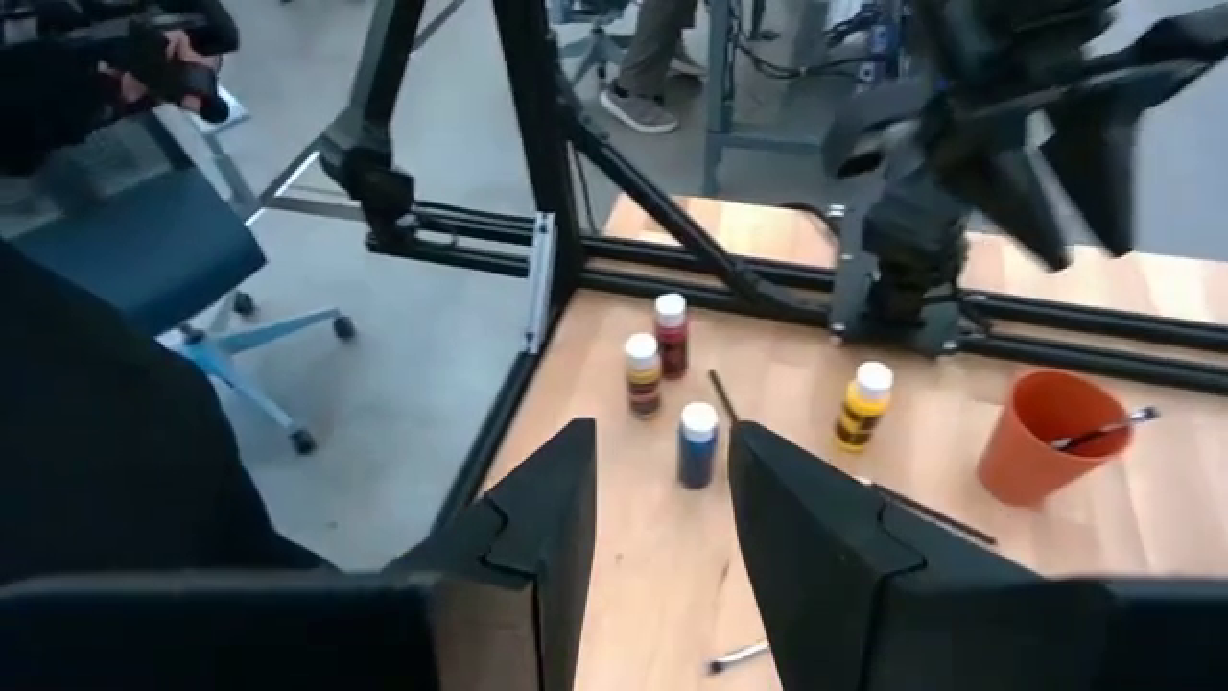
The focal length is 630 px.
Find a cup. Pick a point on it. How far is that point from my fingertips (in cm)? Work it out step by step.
Where the fingertips would meet: at (672, 447), depth ≈ 10.9 cm
Cup: at (1060, 405), depth ≈ 49.7 cm
Ahead = object depth − fingertip depth = 49.7 − 10.9 = 38.8 cm
Right of the fingertips ≈ 35.1 cm
Down from the fingertips ≈ 3.4 cm
Total distance = √(ahead² + right² + down²) = √(38.8² + 35.1² + 3.4²) = 52.4 cm
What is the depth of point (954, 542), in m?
0.065
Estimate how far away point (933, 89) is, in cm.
29.7
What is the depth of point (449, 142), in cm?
251.6
